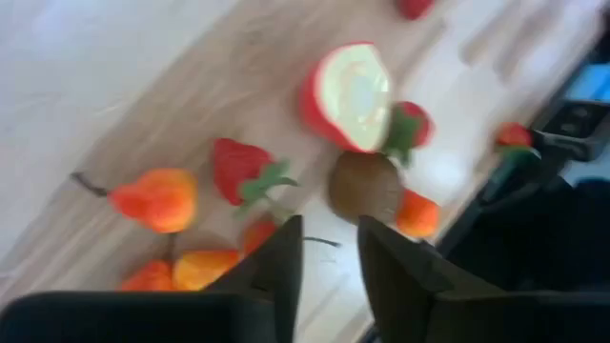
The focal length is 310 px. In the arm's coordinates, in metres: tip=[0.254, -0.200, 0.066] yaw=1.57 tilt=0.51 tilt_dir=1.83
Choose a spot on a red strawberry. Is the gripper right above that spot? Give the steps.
Red strawberry: pixel (240, 160)
Spot straight below the gripper: (262, 182)
Offset right in the image ≈ -0.018 m
Offset up in the image ≈ 0.018 m
Image right, in the arm's axes = (cos(yaw), sin(yaw)) = (cos(1.57), sin(1.57)) = (0.001, 1.000)
Image up, in the arm's axes = (-sin(yaw), cos(yaw)) = (-1.000, 0.001)
Move = offset right × image right + offset up × image up = -0.018 × (0.001, 1.000) + 0.018 × (-1.000, 0.001) = (-0.018, -0.018) m
New position = tip + move = (0.254, -0.200) + (-0.018, -0.018) = (0.236, -0.218) m
Length of the move = √((-0.018)² + (-0.018)²) = 0.025 m
Lined up (within 0.02 m)? 0.025 ≥ 0.02, so no
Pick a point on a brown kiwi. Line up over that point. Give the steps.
Brown kiwi: pixel (365, 185)
Spot straight below the gripper: (262, 182)
Offset right in the image ≈ 0.051 m
Offset up in the image ≈ -0.002 m
Image right, in the arm's axes = (cos(yaw), sin(yaw)) = (cos(1.57), sin(1.57)) = (0.001, 1.000)
Image up, in the arm's axes = (-sin(yaw), cos(yaw)) = (-1.000, 0.001)
Move = offset right × image right + offset up × image up = 0.051 × (0.001, 1.000) + (-0.002) × (-1.000, 0.001) = (0.002, 0.051) m
New position = tip + move = (0.254, -0.200) + (0.002, 0.051) = (0.256, -0.149) m
Length of the move = √(0.002² + 0.051²) = 0.051 m
Already lined up (within 0.02 m)? 0.051 ≥ 0.02, so no
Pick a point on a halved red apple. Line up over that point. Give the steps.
Halved red apple: pixel (344, 100)
Spot straight below the gripper: (262, 182)
Offset right in the image ≈ 0.032 m
Offset up in the image ≈ 0.045 m
Image right, in the arm's axes = (cos(yaw), sin(yaw)) = (cos(1.57), sin(1.57)) = (0.001, 1.000)
Image up, in the arm's axes = (-sin(yaw), cos(yaw)) = (-1.000, 0.001)
Move = offset right × image right + offset up × image up = 0.032 × (0.001, 1.000) + 0.045 × (-1.000, 0.001) = (-0.045, 0.032) m
New position = tip + move = (0.254, -0.200) + (-0.045, 0.032) = (0.209, -0.168) m
Length of the move = √((-0.045)² + 0.032²) = 0.055 m
Already lined up (within 0.02 m)? 0.055 ≥ 0.02, so no
